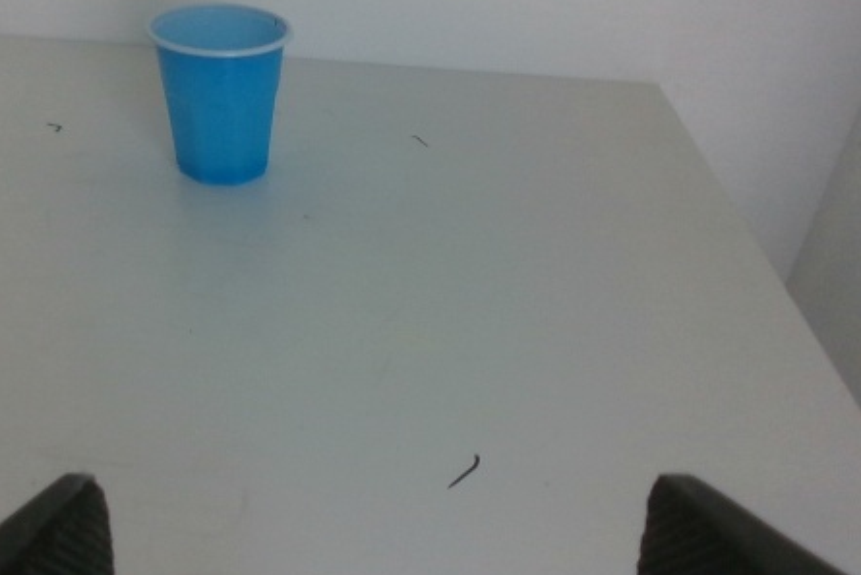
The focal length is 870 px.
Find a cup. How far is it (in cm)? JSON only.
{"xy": [211, 103], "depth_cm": 44.5}
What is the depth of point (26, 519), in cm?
9.9
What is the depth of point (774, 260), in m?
0.724
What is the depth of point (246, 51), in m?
0.426
